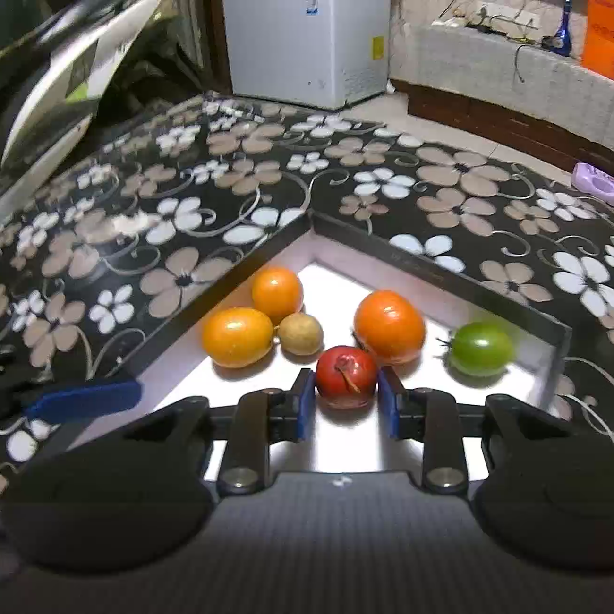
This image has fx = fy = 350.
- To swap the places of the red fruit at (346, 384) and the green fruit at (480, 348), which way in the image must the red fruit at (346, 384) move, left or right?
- right
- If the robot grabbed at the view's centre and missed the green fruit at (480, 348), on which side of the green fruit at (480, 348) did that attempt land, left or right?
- left
